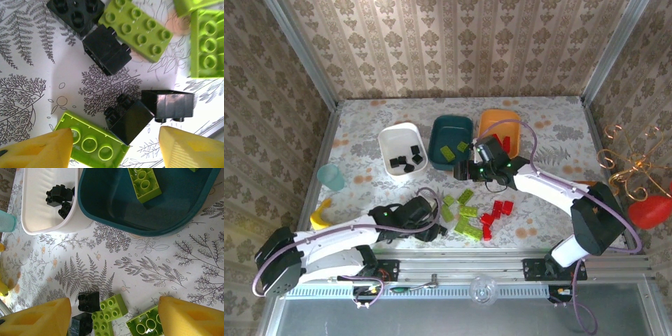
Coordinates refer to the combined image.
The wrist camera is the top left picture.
1. do i go right to grab the legos near (136, 26)?
Yes
2. The legos near (136, 26) - up or down from the tool axis in the wrist image?
Looks like up.
